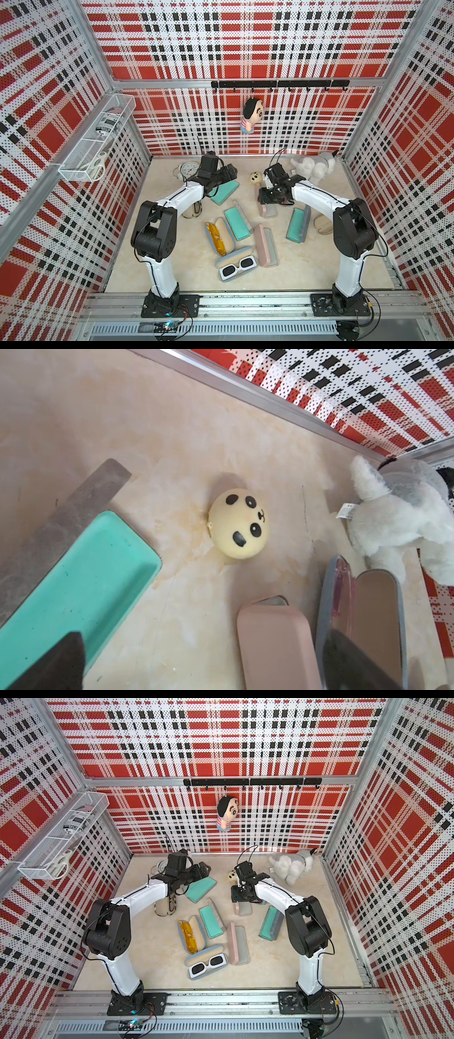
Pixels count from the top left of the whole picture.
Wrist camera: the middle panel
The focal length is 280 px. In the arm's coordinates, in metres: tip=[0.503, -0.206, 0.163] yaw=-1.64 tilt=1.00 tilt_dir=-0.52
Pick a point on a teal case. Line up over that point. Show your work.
Teal case: pixel (69, 599)
Where the gripper would land: (94, 627)
Offset right in the image ≈ -0.019 m
Offset up in the image ≈ 0.019 m
Image right, in the arm's axes = (cos(yaw), sin(yaw)) = (cos(-1.64), sin(-1.64)) = (-0.069, -0.998)
Image up, in the arm's axes = (-sin(yaw), cos(yaw)) = (0.998, -0.069)
Move = offset right × image right + offset up × image up = -0.019 × (-0.069, -0.998) + 0.019 × (0.998, -0.069) = (0.020, 0.018) m
New position = tip + move = (0.503, -0.206) + (0.020, 0.018) = (0.523, -0.188) m
Distance to move = √(0.020² + 0.018²) = 0.027 m
Lined up already (within 0.02 m)? 0.027 ≥ 0.02, so no
